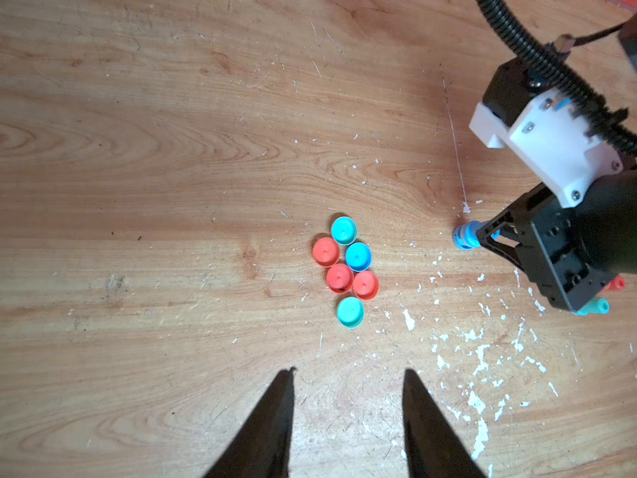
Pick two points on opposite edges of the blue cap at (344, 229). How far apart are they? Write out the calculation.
Actual span ≈ 2.7 cm
Edges: (344, 216), (344, 245)
Span in the image = 245 - 216 = 29 px
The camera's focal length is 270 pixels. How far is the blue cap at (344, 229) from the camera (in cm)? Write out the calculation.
Distance = focal length * actual span / span in the image = 270 * 2.7 / 29 = 25.1 cm
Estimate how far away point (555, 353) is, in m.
0.319
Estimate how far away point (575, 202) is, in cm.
17.4
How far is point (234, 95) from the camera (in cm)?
25.7
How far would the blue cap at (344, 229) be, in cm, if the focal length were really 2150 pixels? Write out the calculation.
Distance = focal length * actual span / span in the image = 2150 * 2.7 / 29 = 200.2 cm
